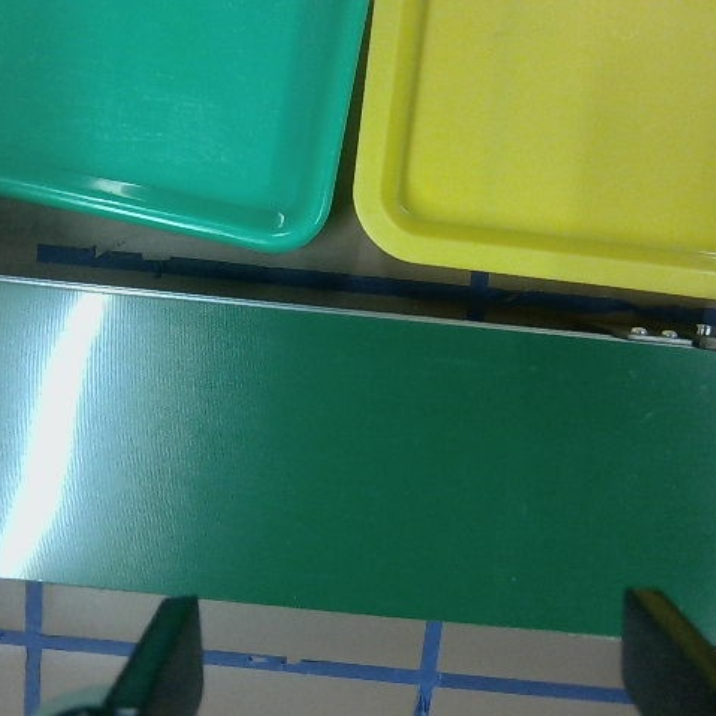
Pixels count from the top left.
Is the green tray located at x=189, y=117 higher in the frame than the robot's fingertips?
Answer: Yes
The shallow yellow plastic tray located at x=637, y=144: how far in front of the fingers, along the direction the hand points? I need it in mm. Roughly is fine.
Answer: Approx. 230 millimetres
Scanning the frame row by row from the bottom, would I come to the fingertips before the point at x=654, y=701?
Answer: No
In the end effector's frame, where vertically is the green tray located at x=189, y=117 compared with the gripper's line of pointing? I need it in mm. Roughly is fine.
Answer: 162 millimetres up
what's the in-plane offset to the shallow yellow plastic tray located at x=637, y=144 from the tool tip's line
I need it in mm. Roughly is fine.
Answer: 138 millimetres right; 147 millimetres up
